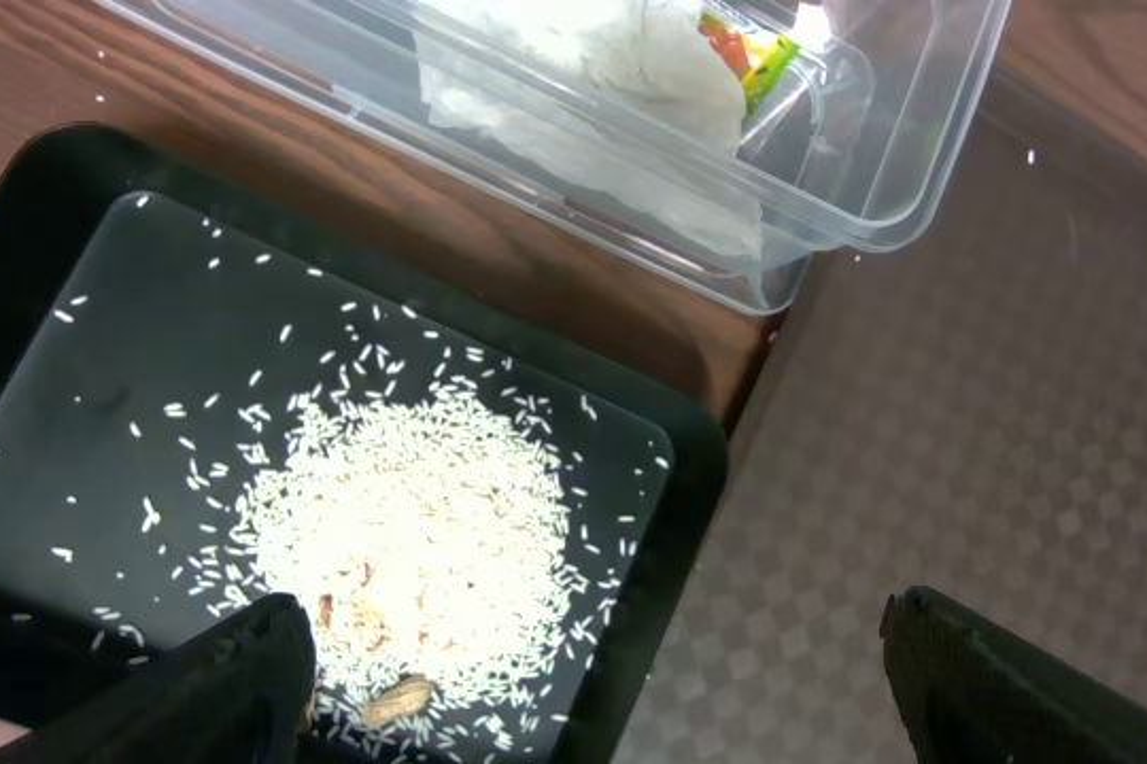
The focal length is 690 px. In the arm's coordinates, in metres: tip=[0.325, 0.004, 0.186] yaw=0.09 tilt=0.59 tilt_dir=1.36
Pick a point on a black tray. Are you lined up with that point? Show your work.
Black tray: at (100, 200)
Where the gripper would land: (497, 513)
Offset right in the picture ~ -0.156 m
Offset up in the picture ~ 0.120 m
Picture right, in the arm's axes = (cos(yaw), sin(yaw)) = (cos(0.09), sin(0.09)) = (0.996, 0.090)
Picture up, in the arm's axes = (-sin(yaw), cos(yaw)) = (-0.090, 0.996)
Move = offset right * picture right + offset up * picture up = -0.156 * (0.996, 0.090) + 0.120 * (-0.090, 0.996) = (-0.166, 0.105) m
Target = tip + move = (0.325, 0.004) + (-0.166, 0.105) = (0.159, 0.109) m
Distance to move = sqrt((-0.166)**2 + 0.105**2) = 0.196 m
Lined up (within 0.02 m)? 0.196 >= 0.02, so no
